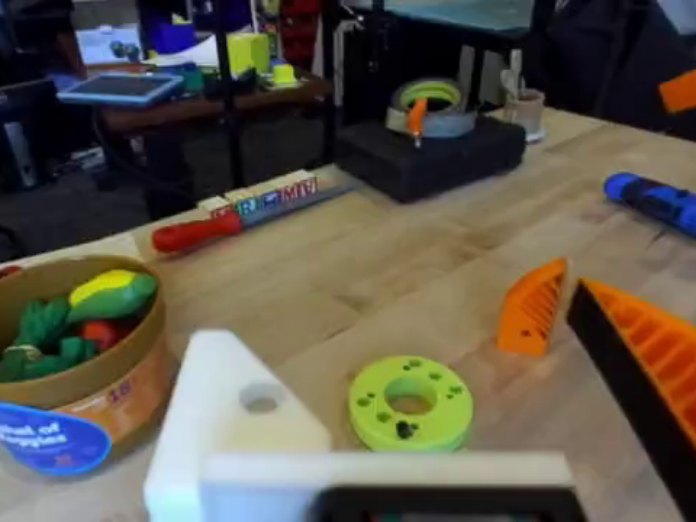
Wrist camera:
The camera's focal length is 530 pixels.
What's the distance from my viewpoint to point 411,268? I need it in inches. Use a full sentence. The distance from the camera to point 411,268 is 22 inches.
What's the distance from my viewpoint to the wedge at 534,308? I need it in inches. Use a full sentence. The distance from the camera to the wedge at 534,308 is 17 inches.
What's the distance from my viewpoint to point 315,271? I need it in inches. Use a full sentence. The distance from the camera to point 315,271 is 22 inches.
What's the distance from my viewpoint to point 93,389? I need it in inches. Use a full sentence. The distance from the camera to point 93,389 is 12 inches.
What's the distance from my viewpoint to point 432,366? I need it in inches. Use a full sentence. The distance from the camera to point 432,366 is 16 inches.
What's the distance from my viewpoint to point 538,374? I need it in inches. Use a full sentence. The distance from the camera to point 538,374 is 17 inches.
